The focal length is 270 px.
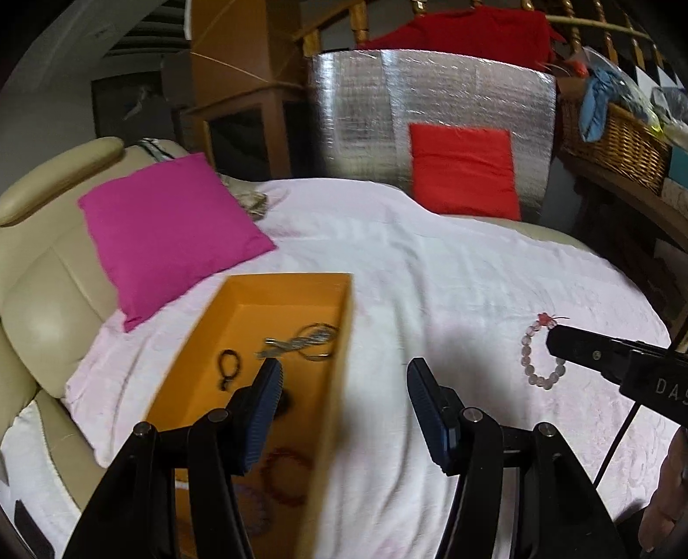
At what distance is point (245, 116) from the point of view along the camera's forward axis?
0.838m

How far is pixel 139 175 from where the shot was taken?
0.466 meters

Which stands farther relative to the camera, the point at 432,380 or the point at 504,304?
the point at 504,304

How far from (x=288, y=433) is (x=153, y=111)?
15.373 feet

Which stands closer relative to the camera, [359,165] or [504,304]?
[504,304]

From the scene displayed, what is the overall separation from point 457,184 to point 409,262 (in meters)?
0.501

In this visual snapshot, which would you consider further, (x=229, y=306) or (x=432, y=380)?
(x=229, y=306)

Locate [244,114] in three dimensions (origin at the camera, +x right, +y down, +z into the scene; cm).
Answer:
(-37.7, -63.8, 83.2)

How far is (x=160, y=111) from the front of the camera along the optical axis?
9.284 ft

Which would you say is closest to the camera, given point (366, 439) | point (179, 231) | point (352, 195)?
point (366, 439)

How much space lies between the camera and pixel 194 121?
858 millimetres

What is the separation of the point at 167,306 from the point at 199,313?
86mm

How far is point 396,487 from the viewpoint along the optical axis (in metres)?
0.193

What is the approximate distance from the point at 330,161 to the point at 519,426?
1140mm

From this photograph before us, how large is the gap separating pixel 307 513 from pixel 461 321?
31.5 cm

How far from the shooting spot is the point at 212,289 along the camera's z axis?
490 millimetres

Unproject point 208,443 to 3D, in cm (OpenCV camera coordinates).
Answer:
(-3.8, 4.6, 5.8)

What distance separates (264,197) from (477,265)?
0.537 meters

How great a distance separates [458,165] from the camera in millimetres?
824

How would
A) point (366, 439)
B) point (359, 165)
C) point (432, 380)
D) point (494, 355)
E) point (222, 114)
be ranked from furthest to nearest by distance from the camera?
1. point (359, 165)
2. point (222, 114)
3. point (494, 355)
4. point (366, 439)
5. point (432, 380)

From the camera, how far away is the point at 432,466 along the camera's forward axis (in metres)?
0.204

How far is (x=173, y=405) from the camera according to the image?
25.0cm

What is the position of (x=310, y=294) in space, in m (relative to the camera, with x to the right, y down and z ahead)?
(-0.049, 0.022, 0.393)
